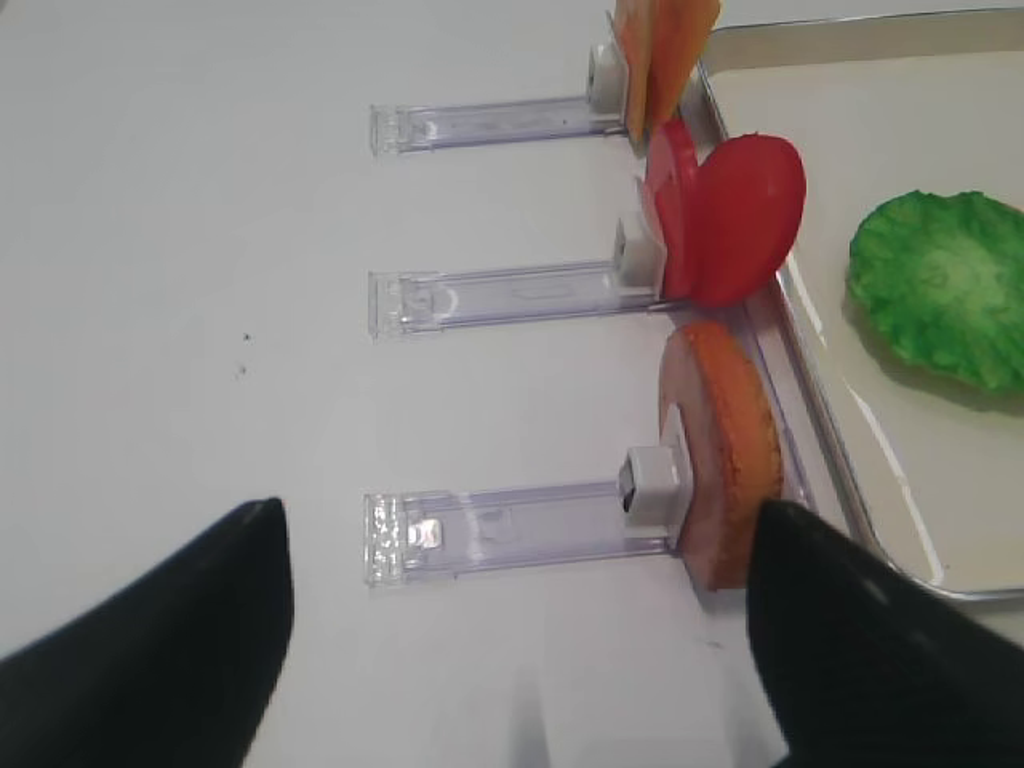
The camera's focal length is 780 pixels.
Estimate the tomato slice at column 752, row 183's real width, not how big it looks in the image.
The tomato slice at column 752, row 183: about 4.5 cm.
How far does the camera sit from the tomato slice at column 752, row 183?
Its depth is about 32.7 cm.
